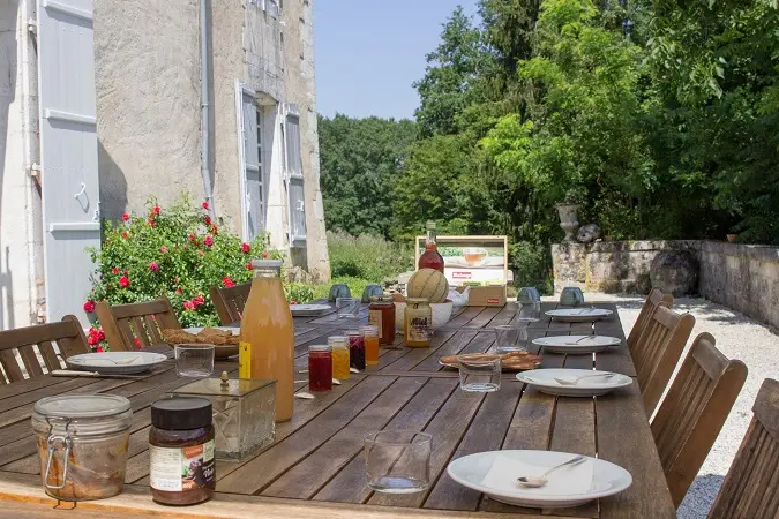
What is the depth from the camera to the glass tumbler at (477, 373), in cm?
222.9
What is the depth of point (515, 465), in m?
1.388
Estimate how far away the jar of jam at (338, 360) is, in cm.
239.1
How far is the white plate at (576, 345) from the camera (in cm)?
286.5
